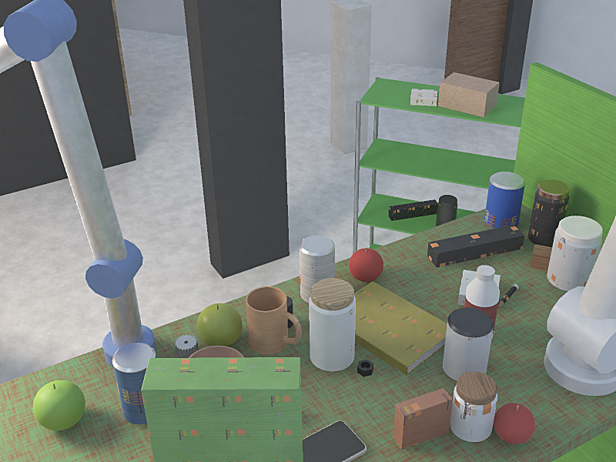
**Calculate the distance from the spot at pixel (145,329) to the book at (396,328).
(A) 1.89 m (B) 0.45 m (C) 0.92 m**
(B) 0.45 m

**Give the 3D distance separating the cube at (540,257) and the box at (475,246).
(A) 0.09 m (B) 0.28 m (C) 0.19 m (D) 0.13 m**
(D) 0.13 m

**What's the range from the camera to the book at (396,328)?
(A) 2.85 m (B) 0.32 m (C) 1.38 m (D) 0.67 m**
(C) 1.38 m

